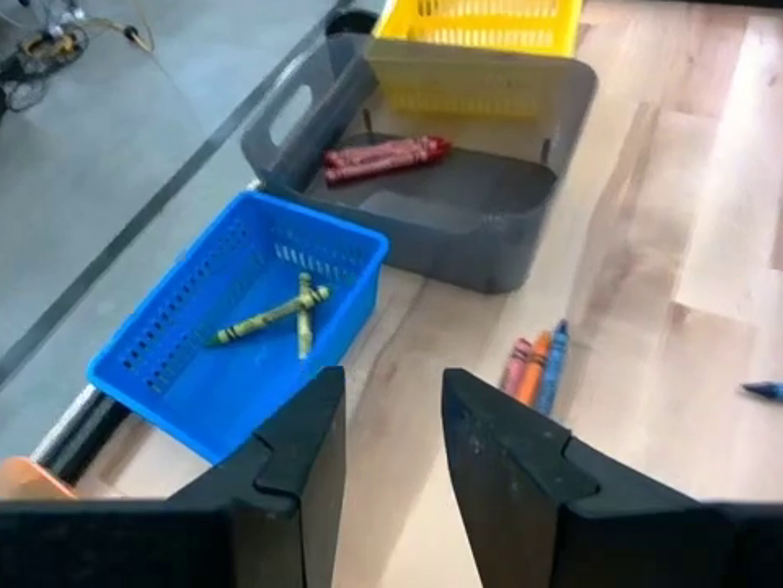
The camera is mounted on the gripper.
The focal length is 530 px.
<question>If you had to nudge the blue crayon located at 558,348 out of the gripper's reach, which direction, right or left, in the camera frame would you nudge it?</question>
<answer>right</answer>
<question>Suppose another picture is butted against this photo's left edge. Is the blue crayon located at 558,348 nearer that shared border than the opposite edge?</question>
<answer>no</answer>
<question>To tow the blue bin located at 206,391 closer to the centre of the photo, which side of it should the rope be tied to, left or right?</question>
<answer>right</answer>
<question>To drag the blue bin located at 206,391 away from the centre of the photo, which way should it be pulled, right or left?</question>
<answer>left</answer>
